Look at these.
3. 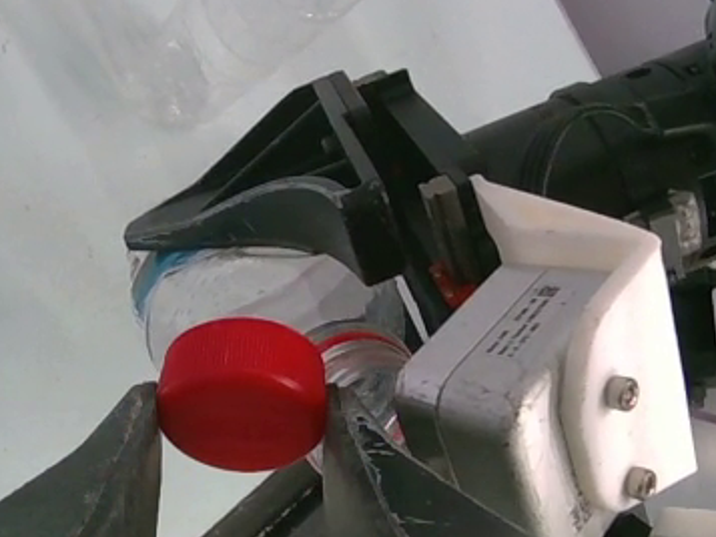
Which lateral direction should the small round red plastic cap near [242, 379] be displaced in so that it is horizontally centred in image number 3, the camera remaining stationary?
Right

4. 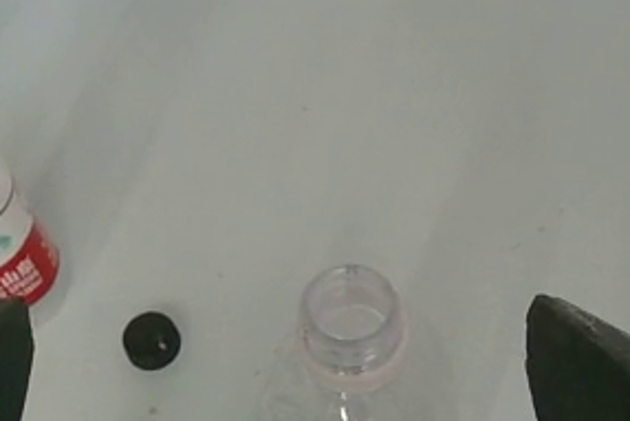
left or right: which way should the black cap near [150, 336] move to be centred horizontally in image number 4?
Right

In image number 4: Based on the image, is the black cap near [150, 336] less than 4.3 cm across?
Yes

